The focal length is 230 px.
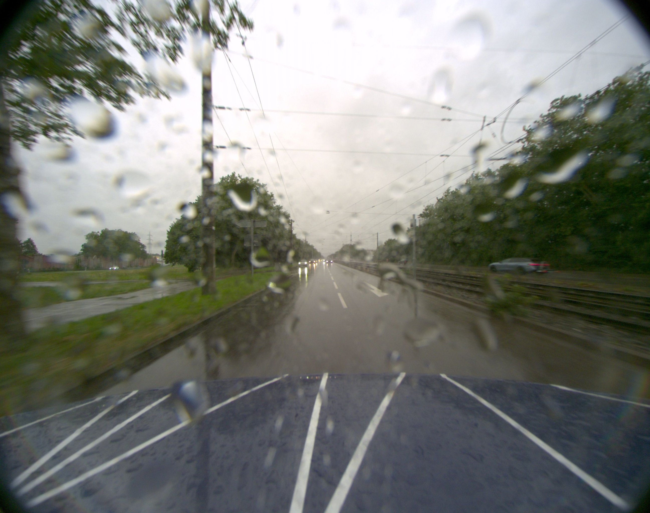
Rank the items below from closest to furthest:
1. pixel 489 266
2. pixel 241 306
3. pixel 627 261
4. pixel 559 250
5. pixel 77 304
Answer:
pixel 241 306, pixel 77 304, pixel 627 261, pixel 559 250, pixel 489 266

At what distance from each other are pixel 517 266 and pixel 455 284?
1233 cm

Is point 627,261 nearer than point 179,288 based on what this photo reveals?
No

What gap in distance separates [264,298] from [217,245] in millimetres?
28896

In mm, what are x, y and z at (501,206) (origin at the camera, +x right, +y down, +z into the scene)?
(26197, -7888, 34142)

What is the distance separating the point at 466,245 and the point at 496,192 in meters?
9.97

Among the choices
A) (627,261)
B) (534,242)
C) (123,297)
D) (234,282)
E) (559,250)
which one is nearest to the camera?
(123,297)

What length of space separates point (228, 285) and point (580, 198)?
41483 mm

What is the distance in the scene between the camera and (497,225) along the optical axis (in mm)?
36730

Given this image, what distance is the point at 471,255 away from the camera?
129 ft

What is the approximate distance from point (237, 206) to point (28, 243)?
84.2 meters

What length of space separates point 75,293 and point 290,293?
479 inches

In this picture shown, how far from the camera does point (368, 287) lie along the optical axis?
12284 mm

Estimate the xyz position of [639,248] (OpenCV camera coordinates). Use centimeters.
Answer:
(2553, -83, 1862)

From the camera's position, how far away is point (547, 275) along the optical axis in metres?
17.8

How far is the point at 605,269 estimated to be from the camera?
20886 mm

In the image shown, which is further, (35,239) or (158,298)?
(35,239)

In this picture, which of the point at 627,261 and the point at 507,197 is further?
the point at 507,197

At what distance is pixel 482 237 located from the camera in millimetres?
35694

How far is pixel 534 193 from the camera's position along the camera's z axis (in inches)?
946

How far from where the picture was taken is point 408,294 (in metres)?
9.74

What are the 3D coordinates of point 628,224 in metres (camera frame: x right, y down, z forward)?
(25.87, -3.00, 19.57)

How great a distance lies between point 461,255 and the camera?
41.8 metres
